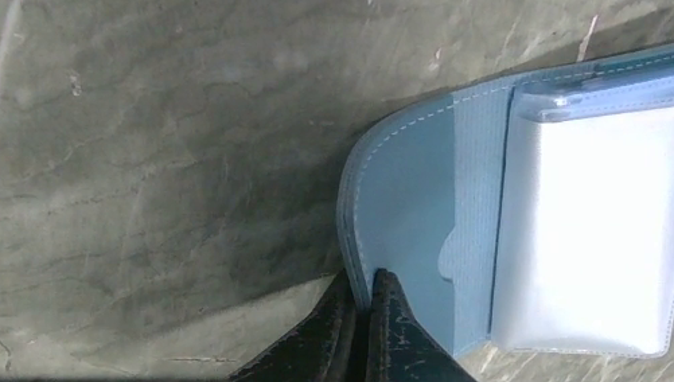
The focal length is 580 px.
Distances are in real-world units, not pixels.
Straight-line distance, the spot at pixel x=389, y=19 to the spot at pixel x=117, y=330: 92 mm.
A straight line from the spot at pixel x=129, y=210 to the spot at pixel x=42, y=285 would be 23 mm long.
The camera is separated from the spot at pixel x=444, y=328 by 183 mm.
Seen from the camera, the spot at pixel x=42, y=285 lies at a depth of 123 mm.
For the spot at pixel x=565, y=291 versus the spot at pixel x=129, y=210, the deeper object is the spot at pixel x=565, y=291.
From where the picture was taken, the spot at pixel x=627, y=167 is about 154 mm away.
